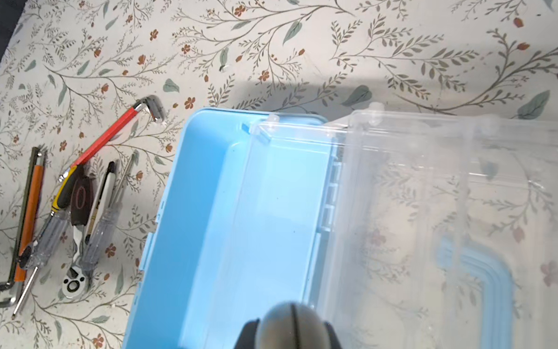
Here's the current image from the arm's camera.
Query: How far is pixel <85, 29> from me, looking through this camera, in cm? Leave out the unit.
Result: 54.3
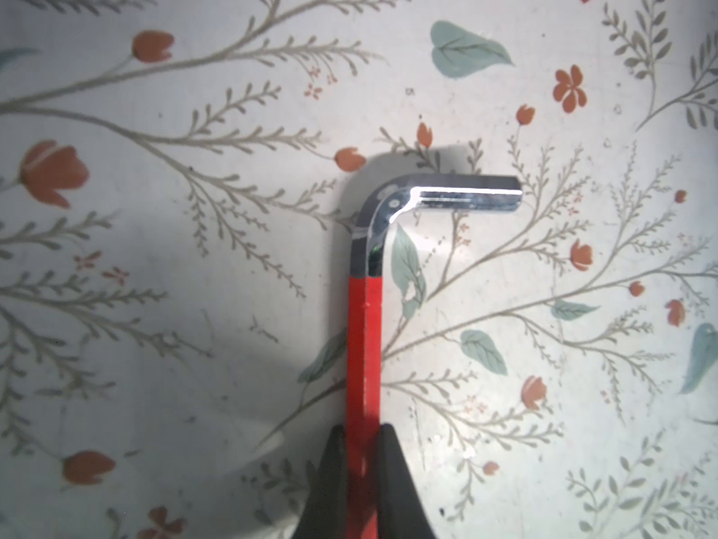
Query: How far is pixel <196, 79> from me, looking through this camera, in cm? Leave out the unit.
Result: 8.8
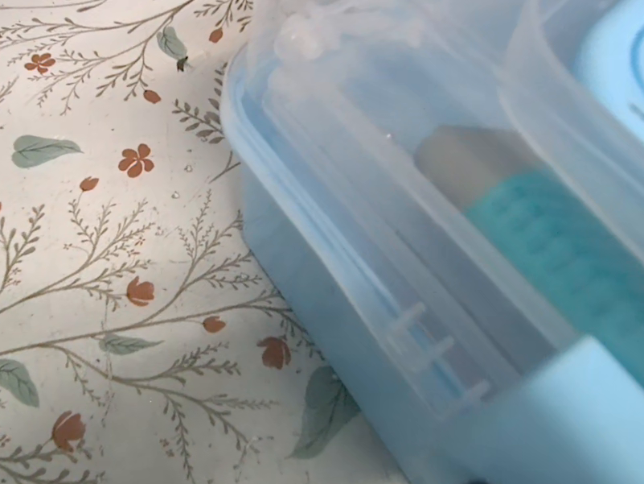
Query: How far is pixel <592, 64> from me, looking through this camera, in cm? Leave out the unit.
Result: 10.6
